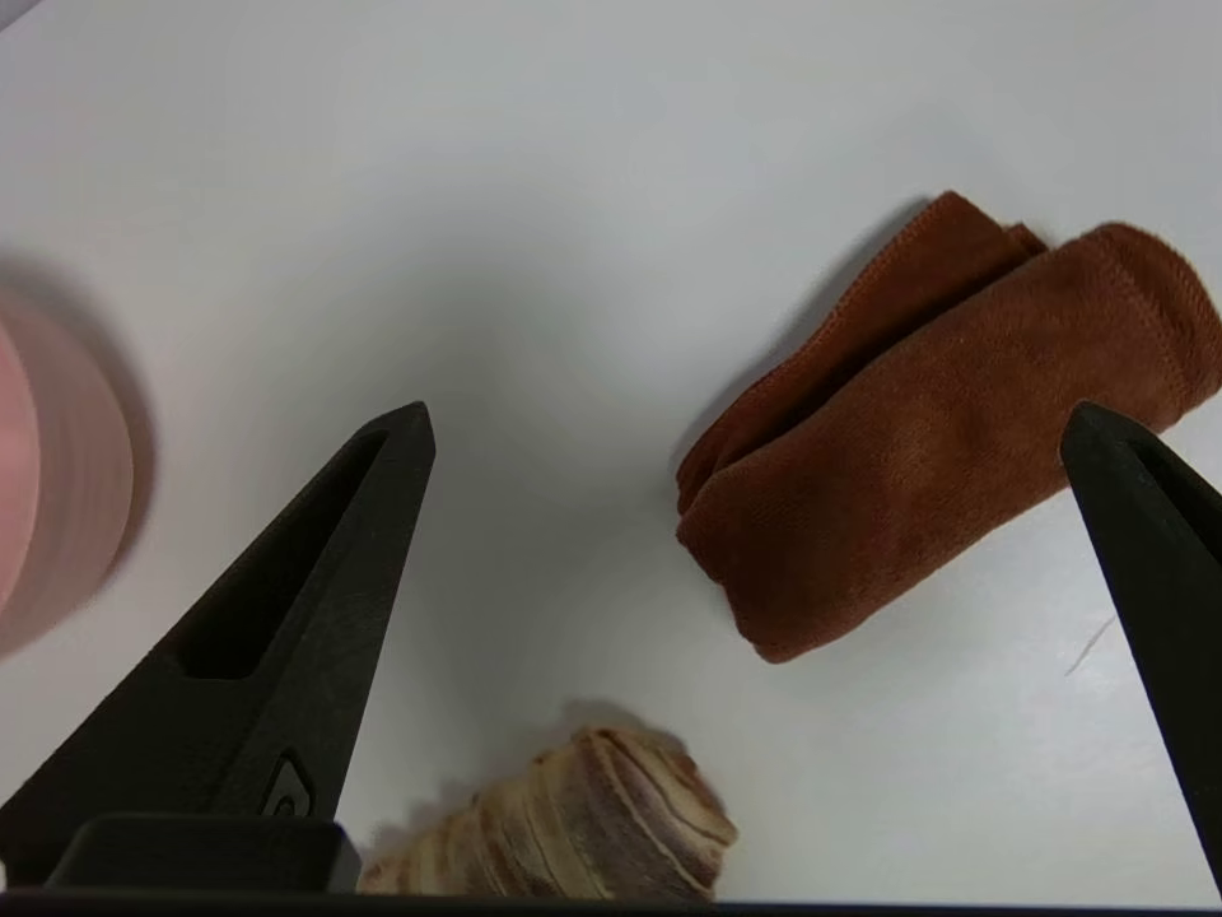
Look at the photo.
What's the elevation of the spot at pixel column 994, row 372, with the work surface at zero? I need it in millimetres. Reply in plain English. It's 51 mm up.
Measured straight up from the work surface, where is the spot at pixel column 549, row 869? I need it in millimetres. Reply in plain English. It's 39 mm up.
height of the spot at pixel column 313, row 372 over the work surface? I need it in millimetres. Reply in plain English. It's 0 mm up.
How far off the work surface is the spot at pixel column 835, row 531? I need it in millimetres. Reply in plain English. It's 55 mm up.
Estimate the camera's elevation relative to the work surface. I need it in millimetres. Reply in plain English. The camera is at 283 mm.
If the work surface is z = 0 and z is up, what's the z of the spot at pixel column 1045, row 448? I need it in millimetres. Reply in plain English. Its height is 47 mm.
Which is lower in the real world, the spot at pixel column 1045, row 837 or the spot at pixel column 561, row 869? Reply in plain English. The spot at pixel column 1045, row 837 is lower.
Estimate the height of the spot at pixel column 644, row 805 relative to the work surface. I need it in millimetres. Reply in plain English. It's 33 mm up.
